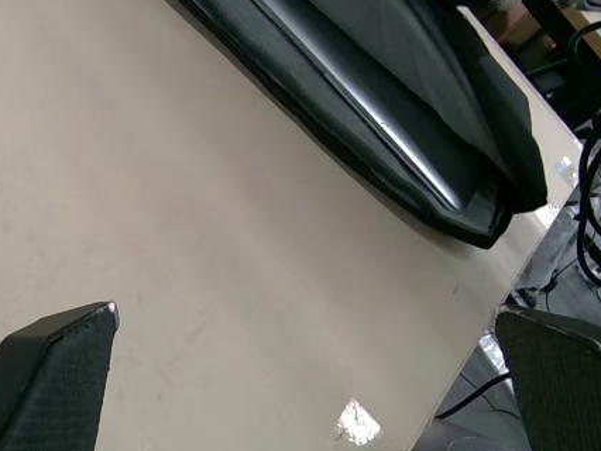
Query: For this image, determine the depth of the surface at (484, 283). Give it in centimeters.
Result: Around 35.6 cm.
Query: From where the camera is, is the surface at (552, 375) the more distant one compared to the surface at (151, 147)? Reply YES or NO.
Result: NO
Query: Distance from camera to the surface at (528, 189): does it exceed 100 cm? Reply YES or NO.
Result: NO
Query: How far off is the surface at (429, 361) from whoever took this picture, in centimeters?
Result: Maybe 28.4 cm.
Query: How much distance separates the camera from the surface at (359, 257), in centimeters?
Result: Roughly 30.1 cm from the viewpoint.
